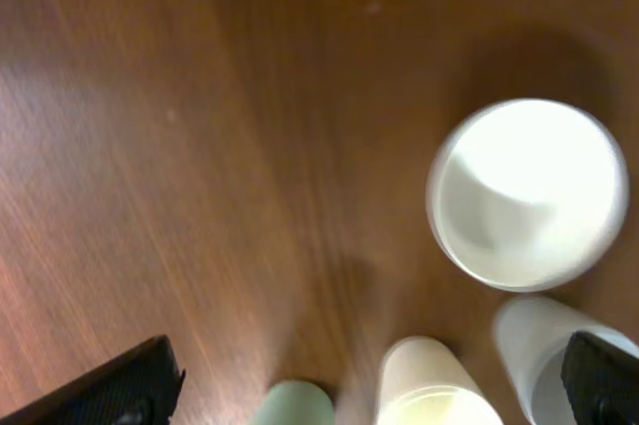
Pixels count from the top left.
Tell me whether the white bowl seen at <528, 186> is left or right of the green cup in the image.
right
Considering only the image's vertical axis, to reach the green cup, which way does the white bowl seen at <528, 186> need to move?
down
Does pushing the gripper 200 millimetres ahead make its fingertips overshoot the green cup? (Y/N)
Y
